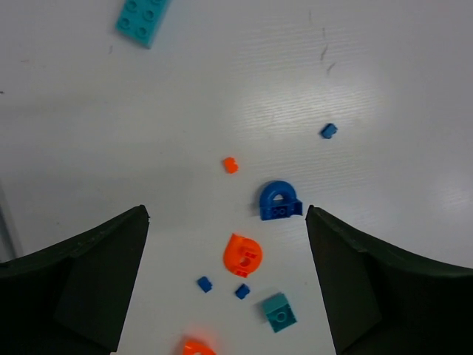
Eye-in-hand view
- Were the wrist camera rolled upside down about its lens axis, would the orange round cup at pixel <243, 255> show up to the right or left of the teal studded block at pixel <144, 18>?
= left
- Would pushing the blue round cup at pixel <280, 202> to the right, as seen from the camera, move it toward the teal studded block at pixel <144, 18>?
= no
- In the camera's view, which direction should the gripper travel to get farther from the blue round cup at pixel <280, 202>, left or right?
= left
